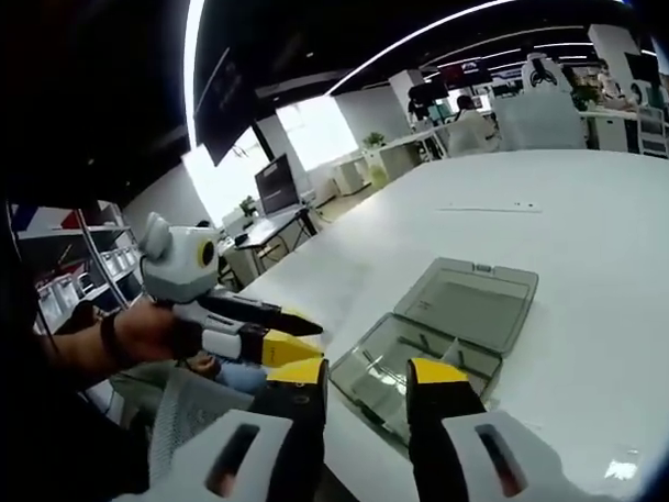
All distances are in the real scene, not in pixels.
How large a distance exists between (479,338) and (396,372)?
0.362 ft

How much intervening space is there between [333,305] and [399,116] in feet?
22.07

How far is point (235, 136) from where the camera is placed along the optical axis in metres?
0.83

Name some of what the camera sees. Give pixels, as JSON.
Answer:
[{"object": "open clear compartment box", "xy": [445, 335]}]

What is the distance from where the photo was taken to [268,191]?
1.07 meters

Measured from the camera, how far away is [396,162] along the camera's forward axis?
158.05 inches

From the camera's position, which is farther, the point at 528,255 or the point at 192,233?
the point at 528,255

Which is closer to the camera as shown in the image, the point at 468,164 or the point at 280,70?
the point at 468,164

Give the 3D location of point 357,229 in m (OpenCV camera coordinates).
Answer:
(0.076, -0.072, 0.758)

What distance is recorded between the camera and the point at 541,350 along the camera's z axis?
15.8 cm

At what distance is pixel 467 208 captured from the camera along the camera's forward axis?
0.52m

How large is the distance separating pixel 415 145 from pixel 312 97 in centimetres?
271.5

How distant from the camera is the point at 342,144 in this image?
5072 millimetres

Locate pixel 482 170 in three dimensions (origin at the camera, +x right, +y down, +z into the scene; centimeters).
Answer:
(54.6, -30.9, 70.2)

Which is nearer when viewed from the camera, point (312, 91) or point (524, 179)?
point (524, 179)

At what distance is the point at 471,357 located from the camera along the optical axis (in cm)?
19.1

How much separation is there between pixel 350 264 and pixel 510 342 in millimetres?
425

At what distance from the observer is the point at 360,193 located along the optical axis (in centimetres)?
452.8
